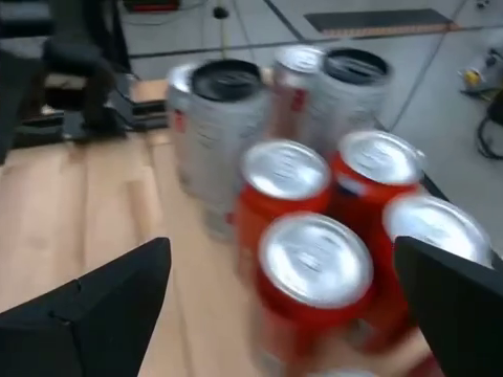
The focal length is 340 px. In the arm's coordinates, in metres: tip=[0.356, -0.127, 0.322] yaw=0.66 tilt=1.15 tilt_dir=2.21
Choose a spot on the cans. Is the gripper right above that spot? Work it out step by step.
Cans: at (314, 262)
Where the gripper would land: below the picture
Offset right in the picture ≈ 0.023 m
Offset up in the picture ≈ 0.034 m
Picture right, in the arm's axes = (cos(yaw), sin(yaw)) = (cos(0.66), sin(0.66)) = (0.790, 0.613)
Picture up, in the arm's axes = (-sin(yaw), cos(yaw)) = (-0.613, 0.790)
Move = offset right × picture right + offset up × picture up = 0.023 × (0.790, 0.613) + 0.034 × (-0.613, 0.790) = (-0.003, 0.041) m
New position = tip + move = (0.356, -0.127) + (-0.003, 0.041) = (0.353, -0.086) m
Length of the move = √((-0.003)² + 0.041²) = 0.041 m
Lined up (within 0.02 m)? 0.041 ≥ 0.02, so no
